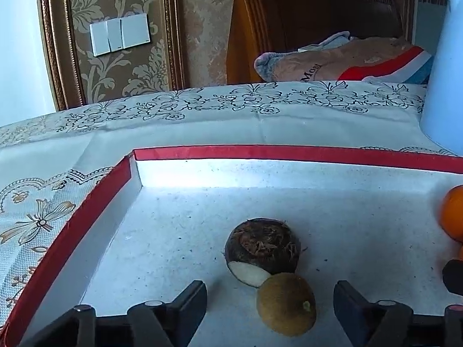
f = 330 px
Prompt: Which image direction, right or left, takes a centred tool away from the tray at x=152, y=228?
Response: right

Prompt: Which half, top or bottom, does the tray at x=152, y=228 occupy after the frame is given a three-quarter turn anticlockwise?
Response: top

